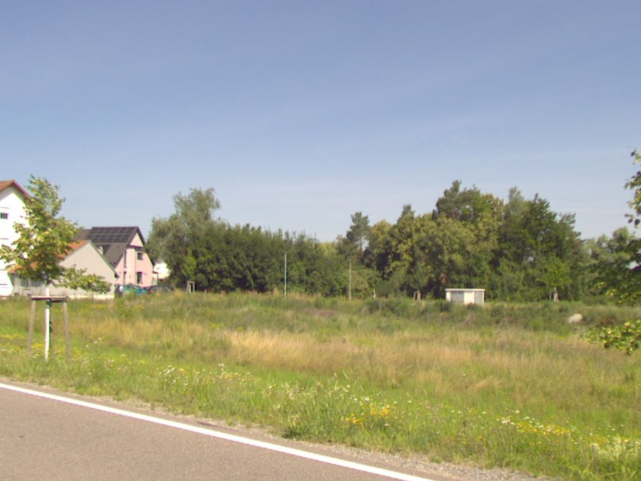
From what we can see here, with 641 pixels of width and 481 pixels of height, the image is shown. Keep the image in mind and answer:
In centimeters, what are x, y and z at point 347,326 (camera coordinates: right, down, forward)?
(195, 607, 4911)

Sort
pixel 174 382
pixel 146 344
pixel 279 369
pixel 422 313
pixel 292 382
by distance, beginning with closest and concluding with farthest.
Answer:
pixel 174 382 → pixel 292 382 → pixel 279 369 → pixel 146 344 → pixel 422 313

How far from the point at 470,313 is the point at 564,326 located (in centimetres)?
834

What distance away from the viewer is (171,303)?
2287 inches

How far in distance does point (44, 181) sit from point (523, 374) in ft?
63.6

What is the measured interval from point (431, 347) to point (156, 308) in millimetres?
26483

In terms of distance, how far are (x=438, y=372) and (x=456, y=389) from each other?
261 cm

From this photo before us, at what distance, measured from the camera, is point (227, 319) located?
48487 millimetres

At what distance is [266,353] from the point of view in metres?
32.6

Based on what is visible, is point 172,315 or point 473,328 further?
point 473,328

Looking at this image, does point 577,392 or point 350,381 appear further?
point 350,381

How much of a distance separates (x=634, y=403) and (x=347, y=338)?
23060 mm

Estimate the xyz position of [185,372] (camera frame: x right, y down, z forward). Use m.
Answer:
(-5.70, 5.40, 28.54)

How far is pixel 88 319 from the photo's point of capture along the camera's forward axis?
46339 millimetres

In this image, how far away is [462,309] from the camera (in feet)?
192

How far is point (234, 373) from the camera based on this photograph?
92.9 ft

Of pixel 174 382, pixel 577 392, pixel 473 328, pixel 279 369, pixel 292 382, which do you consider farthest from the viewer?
pixel 473 328

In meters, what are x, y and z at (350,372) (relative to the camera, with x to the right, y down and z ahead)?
(1.20, 5.09, 26.93)

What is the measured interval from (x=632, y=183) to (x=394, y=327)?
42.9 metres

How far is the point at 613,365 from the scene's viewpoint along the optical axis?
30920 millimetres

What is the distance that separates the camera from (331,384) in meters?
25.3

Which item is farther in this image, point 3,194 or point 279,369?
point 3,194

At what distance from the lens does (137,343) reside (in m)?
38.0
